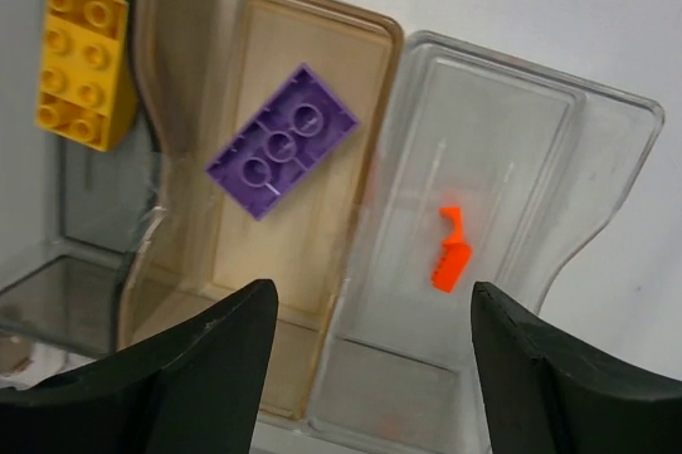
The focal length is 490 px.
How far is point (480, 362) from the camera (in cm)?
14.0
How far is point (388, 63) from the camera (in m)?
0.144
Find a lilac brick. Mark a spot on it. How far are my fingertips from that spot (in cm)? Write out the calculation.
Where the fingertips would meet: pixel (371, 293), depth ≈ 14.9 cm
Lilac brick: pixel (300, 126), depth ≈ 19.8 cm
Ahead = object depth − fingertip depth = 19.8 − 14.9 = 4.9 cm
Right of the fingertips ≈ -3.1 cm
Down from the fingertips ≈ -6.2 cm
Total distance = √(ahead² + right² + down²) = √(4.9² + (-3.1)² + (-6.2)²) = 8.5 cm
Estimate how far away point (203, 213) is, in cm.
24.0
